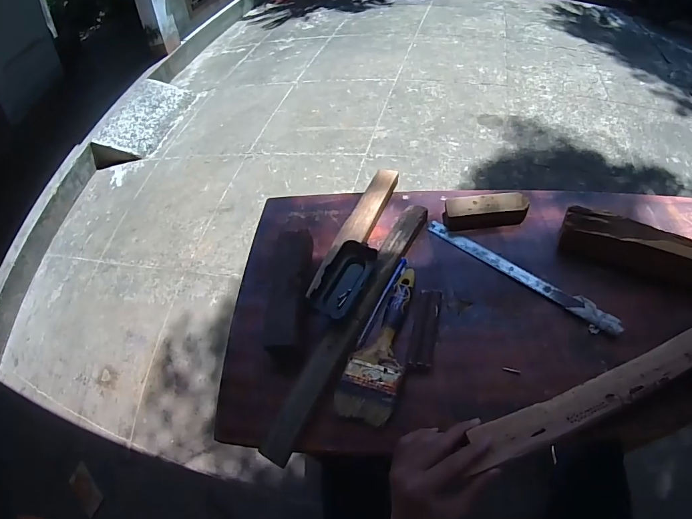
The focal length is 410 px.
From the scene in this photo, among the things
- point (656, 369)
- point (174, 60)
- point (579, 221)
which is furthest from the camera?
point (174, 60)

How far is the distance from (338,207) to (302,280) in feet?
0.532

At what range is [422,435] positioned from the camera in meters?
0.400

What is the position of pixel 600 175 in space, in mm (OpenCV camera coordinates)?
(1187, -419, 1658)

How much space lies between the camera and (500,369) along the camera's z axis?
0.450m

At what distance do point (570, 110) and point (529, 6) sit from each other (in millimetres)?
1860

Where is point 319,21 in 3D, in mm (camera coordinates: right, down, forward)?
(-376, -2020, 3154)

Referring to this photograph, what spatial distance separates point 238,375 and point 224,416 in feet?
0.180

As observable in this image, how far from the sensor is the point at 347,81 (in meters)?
2.470

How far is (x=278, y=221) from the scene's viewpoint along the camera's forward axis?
2.126 feet

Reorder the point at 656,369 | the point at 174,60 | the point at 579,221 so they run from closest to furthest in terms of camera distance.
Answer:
1. the point at 656,369
2. the point at 579,221
3. the point at 174,60

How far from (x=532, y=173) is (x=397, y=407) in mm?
1621

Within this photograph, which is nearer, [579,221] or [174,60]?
[579,221]

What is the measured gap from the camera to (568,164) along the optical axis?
68.88 inches

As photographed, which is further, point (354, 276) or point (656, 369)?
point (354, 276)

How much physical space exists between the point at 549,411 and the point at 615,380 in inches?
3.57

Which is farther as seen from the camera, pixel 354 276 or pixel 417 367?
pixel 354 276

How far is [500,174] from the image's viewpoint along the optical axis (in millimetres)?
1770

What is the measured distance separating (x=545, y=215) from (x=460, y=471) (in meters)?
0.404

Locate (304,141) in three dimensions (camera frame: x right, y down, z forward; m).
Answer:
(-0.240, -0.603, 2.092)

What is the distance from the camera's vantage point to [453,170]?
183.6cm

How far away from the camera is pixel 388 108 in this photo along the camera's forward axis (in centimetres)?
221.4

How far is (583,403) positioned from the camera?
364 mm
